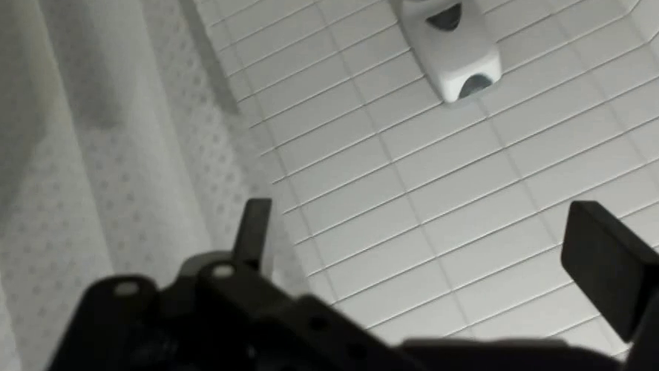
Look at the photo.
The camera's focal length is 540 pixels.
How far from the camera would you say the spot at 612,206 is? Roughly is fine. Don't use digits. Nine hundred eighty-five millimetres.
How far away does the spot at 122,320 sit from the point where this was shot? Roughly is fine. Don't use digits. Ninety-eight millimetres.
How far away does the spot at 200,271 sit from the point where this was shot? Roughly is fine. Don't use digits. One hundred sixteen millimetres.
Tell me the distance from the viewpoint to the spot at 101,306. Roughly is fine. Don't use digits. One hundred two millimetres.
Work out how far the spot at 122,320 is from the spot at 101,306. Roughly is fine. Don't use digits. Seven millimetres.
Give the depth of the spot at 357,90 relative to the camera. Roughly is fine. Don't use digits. One thousand one hundred sixty millimetres.
